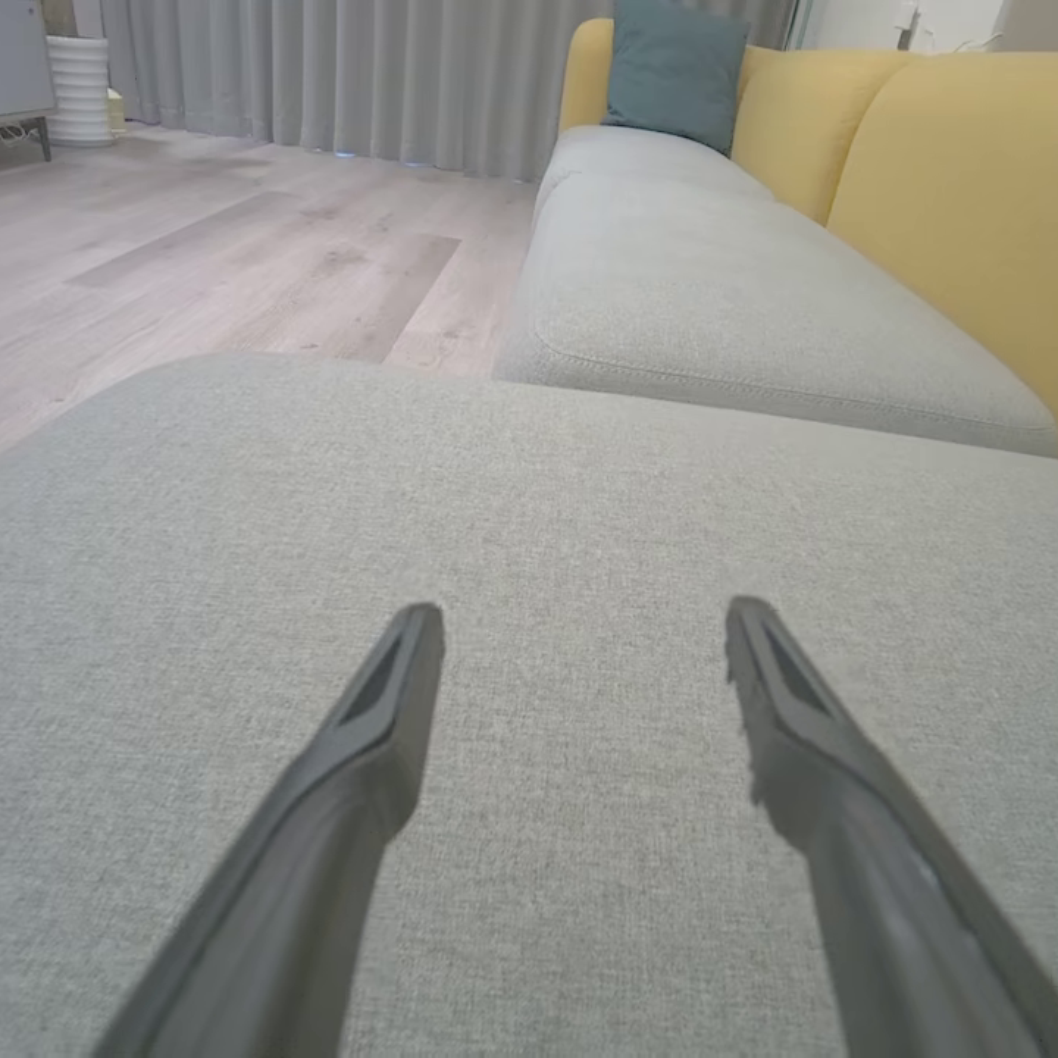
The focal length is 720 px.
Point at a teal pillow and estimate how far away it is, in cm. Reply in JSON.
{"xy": [675, 41], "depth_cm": 236.8}
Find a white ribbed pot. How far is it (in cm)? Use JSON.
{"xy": [81, 53], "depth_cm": 250.6}
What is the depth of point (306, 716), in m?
0.223
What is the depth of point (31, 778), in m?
0.197
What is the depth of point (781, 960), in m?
0.186
